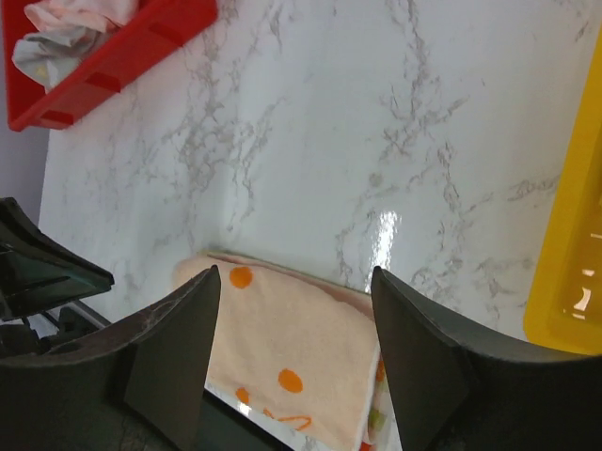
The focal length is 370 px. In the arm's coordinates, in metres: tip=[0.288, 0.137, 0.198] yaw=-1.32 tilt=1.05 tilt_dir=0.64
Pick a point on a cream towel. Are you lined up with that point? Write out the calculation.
Cream towel: at (295, 354)
Spot straight below the gripper: (421, 263)
Error right in the picture ≈ -0.123 m
Error up in the picture ≈ -0.091 m
Picture right, in the arm's axes = (cos(yaw), sin(yaw)) = (cos(-1.32), sin(-1.32)) = (0.248, -0.969)
Picture up, in the arm's axes = (-sin(yaw), cos(yaw)) = (0.969, 0.248)
Move = error right × picture right + error up × picture up = -0.123 × (0.248, -0.969) + (-0.091) × (0.969, 0.248) = (-0.119, 0.097) m
Goal = tip + move = (0.288, 0.137) + (-0.119, 0.097) = (0.169, 0.234) m
Length of the move = √((-0.119)² + 0.097²) = 0.154 m
Lined up (within 0.02 m)? 0.154 ≥ 0.02, so no
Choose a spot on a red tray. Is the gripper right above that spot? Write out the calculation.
Red tray: at (164, 23)
Spot straight below the gripper: (421, 263)
Error right in the picture ≈ -0.268 m
Error up in the picture ≈ 0.274 m
Picture right, in the arm's axes = (cos(yaw), sin(yaw)) = (cos(-1.32), sin(-1.32)) = (0.248, -0.969)
Picture up, in the arm's axes = (-sin(yaw), cos(yaw)) = (0.969, 0.248)
Move = error right × picture right + error up × picture up = -0.268 × (0.248, -0.969) + 0.274 × (0.969, 0.248) = (0.199, 0.328) m
Goal = tip + move = (0.288, 0.137) + (0.199, 0.328) = (0.487, 0.465) m
Length of the move = √(0.199² + 0.328²) = 0.384 m
Lined up (within 0.02 m)? 0.384 ≥ 0.02, so no
